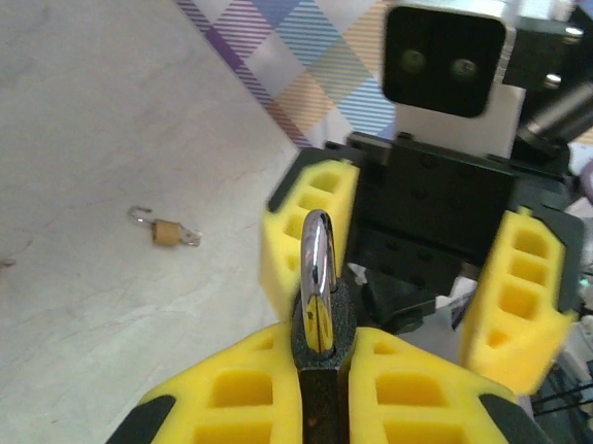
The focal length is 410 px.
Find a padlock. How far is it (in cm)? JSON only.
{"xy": [321, 363], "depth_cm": 7.2}
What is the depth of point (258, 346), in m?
0.081
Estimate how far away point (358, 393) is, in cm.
6.5
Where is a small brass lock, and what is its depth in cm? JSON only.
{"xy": [162, 229], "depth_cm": 40.3}
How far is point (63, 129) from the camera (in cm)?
39.1
